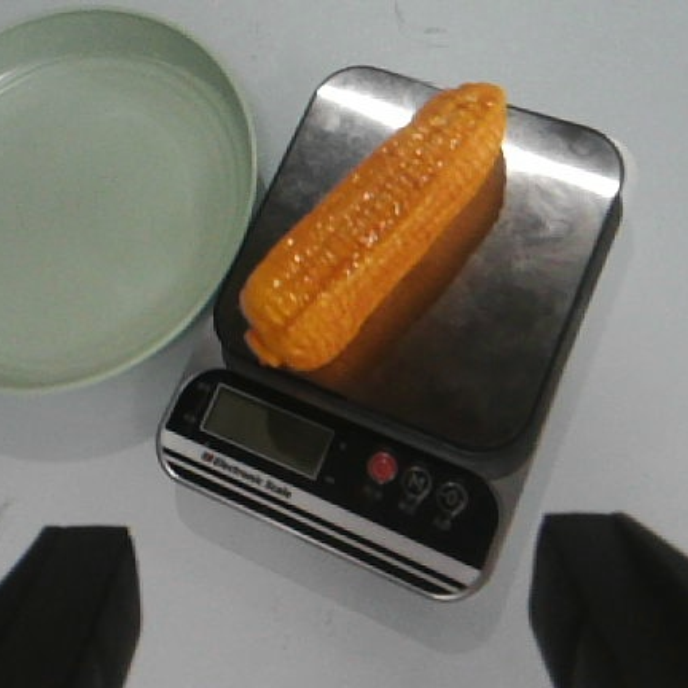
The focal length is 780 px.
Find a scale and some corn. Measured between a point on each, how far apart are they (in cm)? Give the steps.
Scale: at (394, 462), depth: about 31.5 cm
Corn: at (330, 271), depth: about 28.5 cm
Difference across the image: about 7.8 cm
Depth difference = 31.5 - 28.5 = 3.0 cm
Straight-line distance = sqrt(difference across the image^2 + depth difference^2) = sqrt(7.8^2 + 3.0^2) = 8.4 cm
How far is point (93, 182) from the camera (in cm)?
39.5
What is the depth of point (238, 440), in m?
0.328
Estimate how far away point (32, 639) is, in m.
0.084
